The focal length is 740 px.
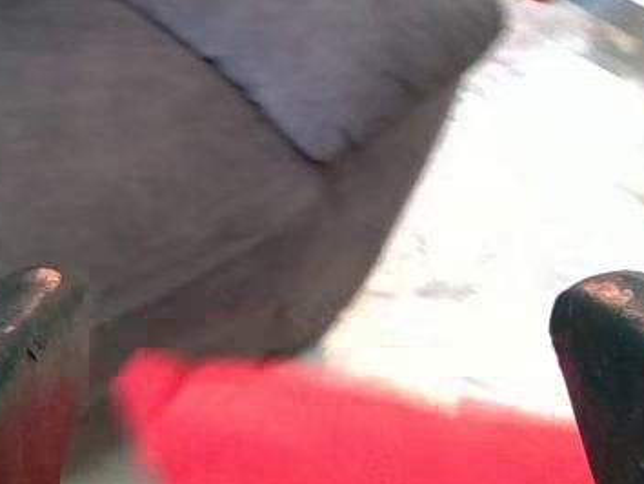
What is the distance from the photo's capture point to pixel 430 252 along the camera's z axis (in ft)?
3.91

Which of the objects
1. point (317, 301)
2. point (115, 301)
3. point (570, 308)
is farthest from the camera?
point (317, 301)

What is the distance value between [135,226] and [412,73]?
268 mm

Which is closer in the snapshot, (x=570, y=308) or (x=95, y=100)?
(x=570, y=308)

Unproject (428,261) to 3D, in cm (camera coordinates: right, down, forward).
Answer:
(16.5, 3.0, 117.4)

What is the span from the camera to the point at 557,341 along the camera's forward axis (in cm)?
10.3

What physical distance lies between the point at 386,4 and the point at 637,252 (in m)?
0.86

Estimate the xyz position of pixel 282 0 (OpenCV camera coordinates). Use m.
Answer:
(-0.036, -0.214, 0.660)

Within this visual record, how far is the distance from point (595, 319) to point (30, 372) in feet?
0.22

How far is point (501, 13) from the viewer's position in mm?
711

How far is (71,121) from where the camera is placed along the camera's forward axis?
0.56 m

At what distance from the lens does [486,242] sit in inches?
48.78

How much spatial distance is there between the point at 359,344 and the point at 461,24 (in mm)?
481

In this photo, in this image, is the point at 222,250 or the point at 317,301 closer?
the point at 222,250

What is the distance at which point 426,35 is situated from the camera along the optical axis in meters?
0.64

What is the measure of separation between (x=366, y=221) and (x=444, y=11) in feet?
0.76

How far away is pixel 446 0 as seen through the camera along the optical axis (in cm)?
66.1

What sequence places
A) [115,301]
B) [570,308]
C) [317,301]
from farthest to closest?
[317,301], [115,301], [570,308]

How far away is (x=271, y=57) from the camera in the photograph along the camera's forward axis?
0.65 metres

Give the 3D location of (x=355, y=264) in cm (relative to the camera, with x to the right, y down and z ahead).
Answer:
(3.7, 2.6, 84.9)

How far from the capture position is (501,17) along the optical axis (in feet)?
2.33

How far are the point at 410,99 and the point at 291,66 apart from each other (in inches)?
4.15

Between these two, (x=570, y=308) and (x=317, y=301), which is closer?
(x=570, y=308)
